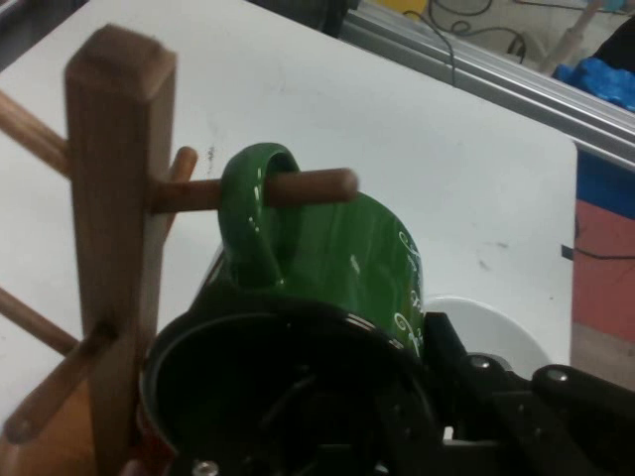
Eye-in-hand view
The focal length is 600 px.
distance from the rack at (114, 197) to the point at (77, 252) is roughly 36 millimetres
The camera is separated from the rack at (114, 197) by 172 millimetres.
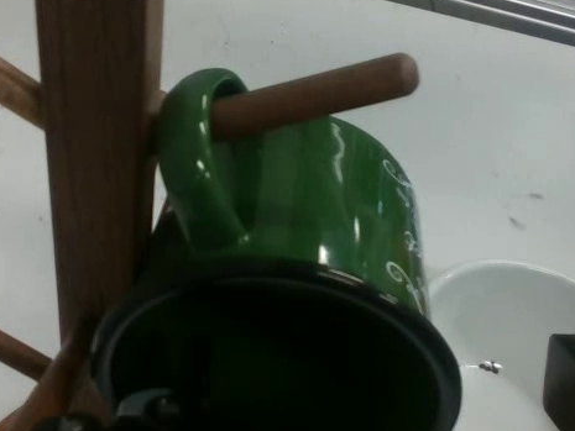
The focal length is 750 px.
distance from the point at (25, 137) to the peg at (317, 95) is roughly 443 millimetres
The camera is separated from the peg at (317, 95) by 159 millimetres.
